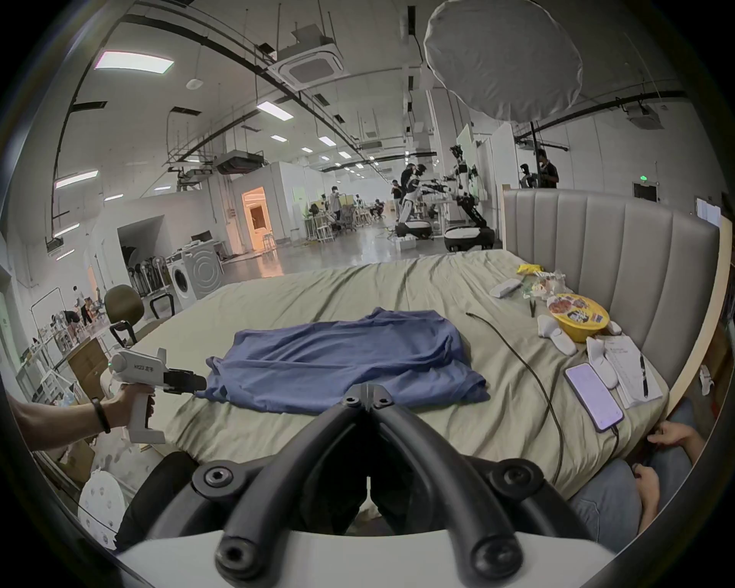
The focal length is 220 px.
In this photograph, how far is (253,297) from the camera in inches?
40.09

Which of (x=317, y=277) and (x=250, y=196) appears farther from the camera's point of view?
(x=250, y=196)

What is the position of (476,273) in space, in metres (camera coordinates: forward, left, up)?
(0.837, -0.454, 0.089)

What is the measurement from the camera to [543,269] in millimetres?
696

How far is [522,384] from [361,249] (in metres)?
4.030

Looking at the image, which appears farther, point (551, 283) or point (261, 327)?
point (261, 327)

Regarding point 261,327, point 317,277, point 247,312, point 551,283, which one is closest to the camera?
point 551,283

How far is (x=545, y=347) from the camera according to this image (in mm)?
382

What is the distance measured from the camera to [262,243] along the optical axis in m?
7.019

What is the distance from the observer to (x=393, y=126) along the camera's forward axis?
6278 millimetres

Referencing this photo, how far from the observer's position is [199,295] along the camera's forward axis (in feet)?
7.486

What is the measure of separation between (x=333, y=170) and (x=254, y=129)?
10.764ft

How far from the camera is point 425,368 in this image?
411 millimetres

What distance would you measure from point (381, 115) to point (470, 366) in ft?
28.428

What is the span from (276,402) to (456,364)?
36.7 centimetres

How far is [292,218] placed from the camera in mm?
6780

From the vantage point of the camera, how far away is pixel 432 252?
312.3 centimetres

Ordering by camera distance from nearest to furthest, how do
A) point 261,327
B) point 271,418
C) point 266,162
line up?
point 271,418
point 261,327
point 266,162

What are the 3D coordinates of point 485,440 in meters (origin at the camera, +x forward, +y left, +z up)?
(0.247, -0.178, -0.220)

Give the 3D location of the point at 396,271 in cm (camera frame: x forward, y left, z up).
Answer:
(101.0, -13.4, 10.5)

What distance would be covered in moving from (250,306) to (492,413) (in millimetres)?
975

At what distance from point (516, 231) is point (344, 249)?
3.905 meters

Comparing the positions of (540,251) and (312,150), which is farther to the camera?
(312,150)
